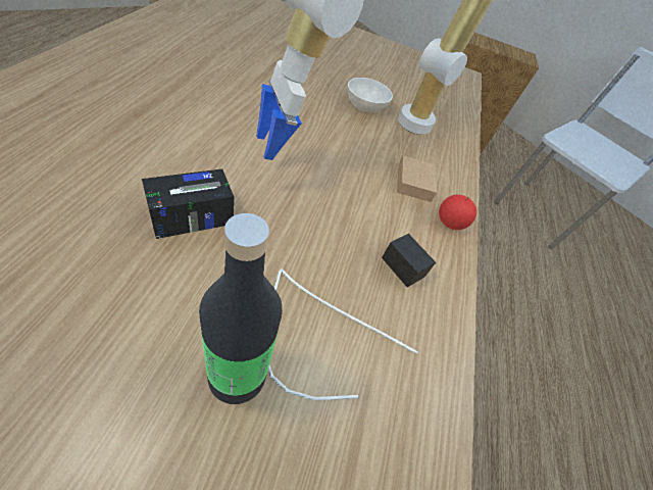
1. How far is the bowl @ 368,93 from the bottle @ 240,314 in inches? Format: JSON
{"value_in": 34.2}
2. Find the depth of the box @ 189,202. Answer in inches. Format: JSON
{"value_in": 21.6}
3. How far do you reckon point 419,104 is from point 263,125 in inches? Format: JSON
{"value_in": 18.4}
4. If you stretched a string from point 174,219 straight to the box @ 189,202, how long would it be in inches? Format: JSON
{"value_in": 1.6}
